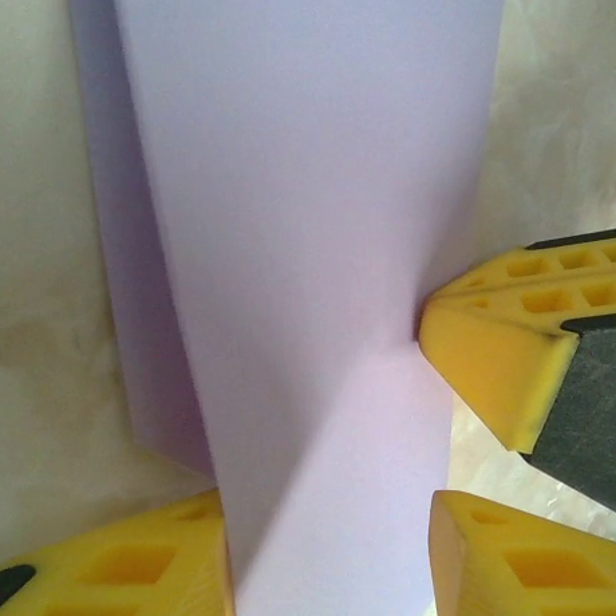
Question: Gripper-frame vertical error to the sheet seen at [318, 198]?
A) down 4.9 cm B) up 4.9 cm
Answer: B

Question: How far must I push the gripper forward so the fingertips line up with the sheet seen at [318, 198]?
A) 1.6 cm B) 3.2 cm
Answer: B

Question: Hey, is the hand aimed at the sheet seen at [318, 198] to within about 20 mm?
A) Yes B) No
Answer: B

